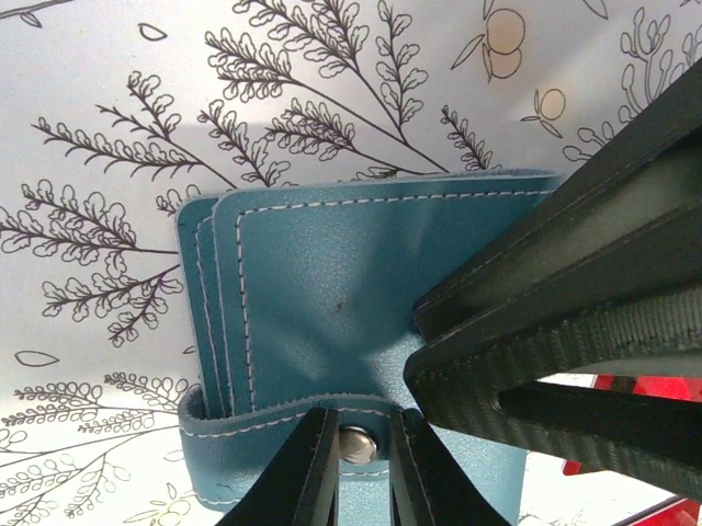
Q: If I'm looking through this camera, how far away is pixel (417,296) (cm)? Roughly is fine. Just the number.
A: 9
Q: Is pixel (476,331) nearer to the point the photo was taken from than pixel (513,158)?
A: yep
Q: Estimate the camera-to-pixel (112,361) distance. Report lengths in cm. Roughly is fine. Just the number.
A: 10
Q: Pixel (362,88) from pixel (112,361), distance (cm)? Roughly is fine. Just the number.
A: 7
